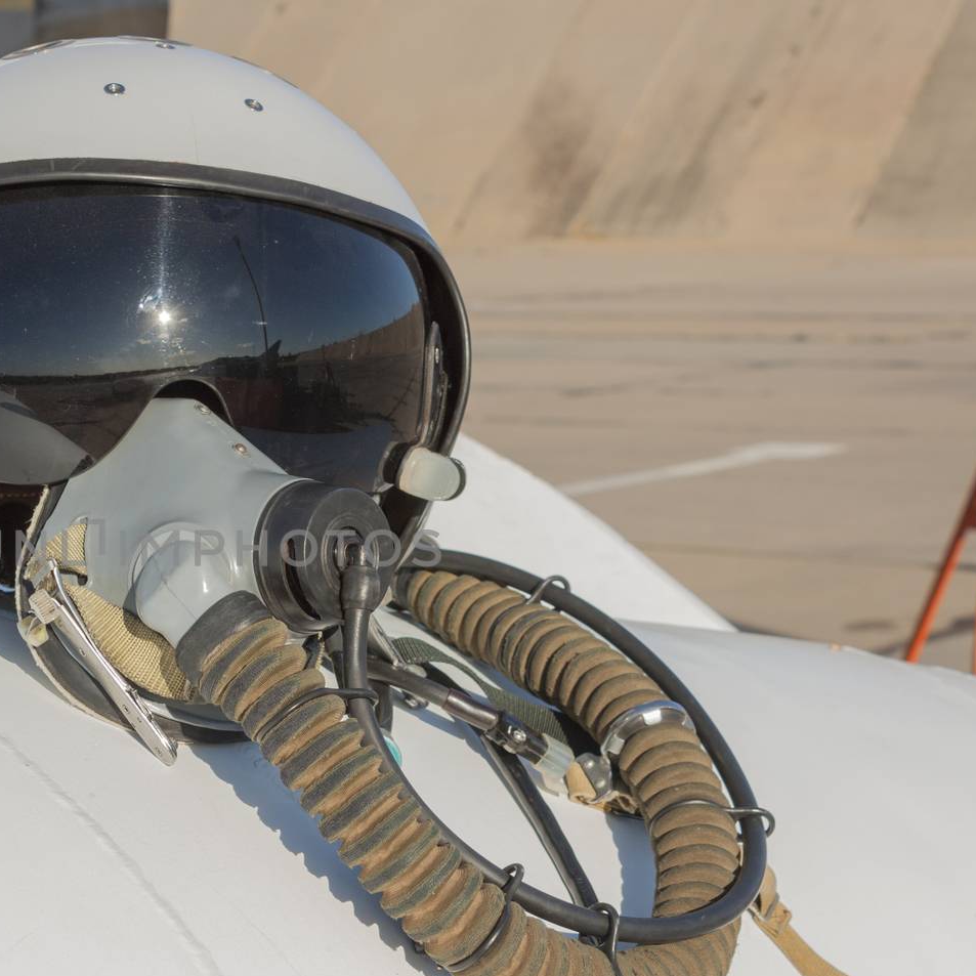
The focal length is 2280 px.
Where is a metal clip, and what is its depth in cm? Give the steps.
Position in the image: (99, 666)
Edges: (43, 589), (171, 764)
Apparent span = √((171 - 43)² + (764 - 589)²) = 217 px
True span ≈ 8.1 cm
Depth = focal length · true span / apparent span = 2280 · 8.1 / 217 = 85.1 cm
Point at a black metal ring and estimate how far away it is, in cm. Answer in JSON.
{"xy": [611, 958], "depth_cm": 80.0}
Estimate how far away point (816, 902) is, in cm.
90.8
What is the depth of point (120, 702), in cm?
84.1
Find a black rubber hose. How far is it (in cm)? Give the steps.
Position in the image: (704, 734)
Edges: (497, 561), (710, 931)
Apparent span = √((710 - 497)² + (931 - 561)²) = 427 px
True span ≈ 16.4 cm
Depth = focal length · true span / apparent span = 2280 · 16.4 / 427 = 87.6 cm
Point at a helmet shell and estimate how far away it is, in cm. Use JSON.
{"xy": [78, 141], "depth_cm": 91.0}
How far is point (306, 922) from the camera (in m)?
0.79
